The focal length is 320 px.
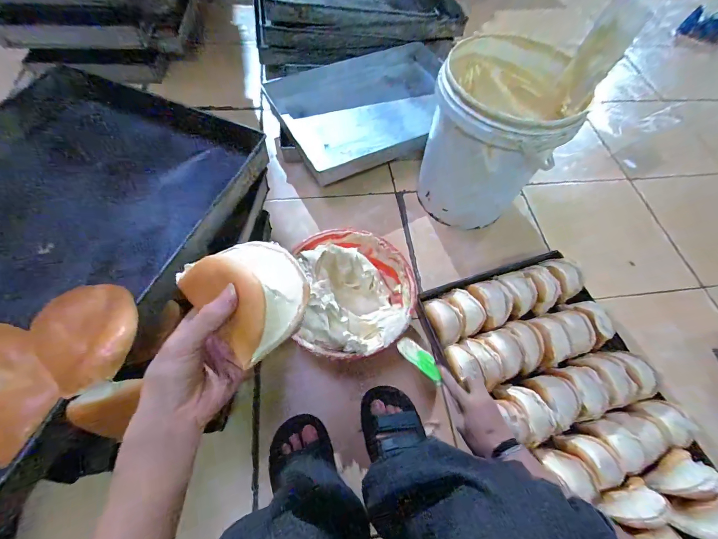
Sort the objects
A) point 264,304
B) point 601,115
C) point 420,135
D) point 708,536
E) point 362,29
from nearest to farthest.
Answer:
point 264,304 → point 708,536 → point 420,135 → point 362,29 → point 601,115

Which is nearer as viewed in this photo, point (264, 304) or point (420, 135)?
point (264, 304)

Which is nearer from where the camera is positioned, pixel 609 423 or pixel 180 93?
pixel 609 423

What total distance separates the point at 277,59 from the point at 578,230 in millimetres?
1432

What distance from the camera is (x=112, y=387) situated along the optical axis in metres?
0.335

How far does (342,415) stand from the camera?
2.163 feet

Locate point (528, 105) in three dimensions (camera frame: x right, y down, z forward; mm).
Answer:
(412, -398, 769)

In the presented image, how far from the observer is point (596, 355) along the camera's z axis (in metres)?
0.680

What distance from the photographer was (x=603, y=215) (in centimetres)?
124.5

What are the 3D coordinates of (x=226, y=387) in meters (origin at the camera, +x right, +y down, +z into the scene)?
(-0.120, 0.107, 0.286)

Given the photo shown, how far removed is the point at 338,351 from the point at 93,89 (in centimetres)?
65.7

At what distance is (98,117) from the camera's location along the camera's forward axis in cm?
58.0

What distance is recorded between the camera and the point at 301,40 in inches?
43.81

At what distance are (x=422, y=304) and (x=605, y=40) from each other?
0.618 m

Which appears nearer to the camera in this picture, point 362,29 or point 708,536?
point 708,536

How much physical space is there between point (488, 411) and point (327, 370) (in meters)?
0.330

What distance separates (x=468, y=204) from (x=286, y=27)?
0.889 m

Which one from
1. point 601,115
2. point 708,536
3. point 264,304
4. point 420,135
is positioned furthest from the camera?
point 601,115

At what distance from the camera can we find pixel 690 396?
2.357ft

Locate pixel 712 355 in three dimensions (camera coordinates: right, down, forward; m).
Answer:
(0.868, 0.213, 0.776)

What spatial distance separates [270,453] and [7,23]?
4.659 feet

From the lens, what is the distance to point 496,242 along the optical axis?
0.864m

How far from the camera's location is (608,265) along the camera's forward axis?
4.420 feet
